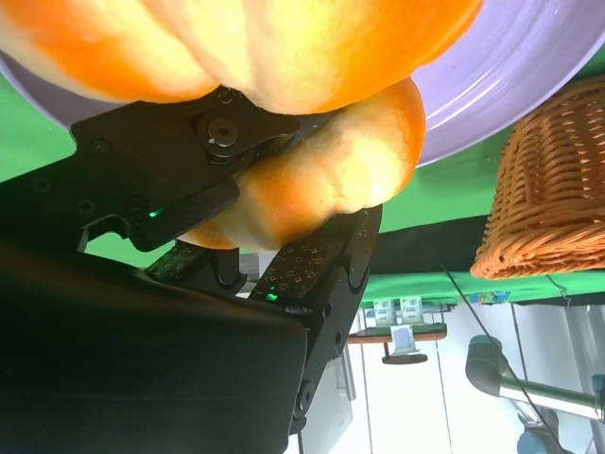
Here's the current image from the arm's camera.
Prompt: Where along the depth axis is the surface at x=391, y=392, counting from the camera?
Response: Depth: 1785 mm.

Prompt: For the surface at x=557, y=54 and the surface at x=432, y=432, which is farther from the camera?
Response: The more distant is the surface at x=432, y=432.

Prompt: how far away is the surface at x=592, y=167 from the camera in this shot
Response: Roughly 161 mm from the viewpoint.

Prompt: How far away from the viewer does the surface at x=460, y=183 sit?
Response: It's roughly 324 mm from the lens.

Prompt: What's the distance between the surface at x=455, y=113 and the surface at x=514, y=180?
Response: I get 50 mm.

Prompt: What distance is the surface at x=514, y=180 from the camera at?
Response: The surface at x=514, y=180 sits about 195 mm away.

Prompt: So how far away from us is the surface at x=455, y=113 in this picture?
Response: About 182 mm.

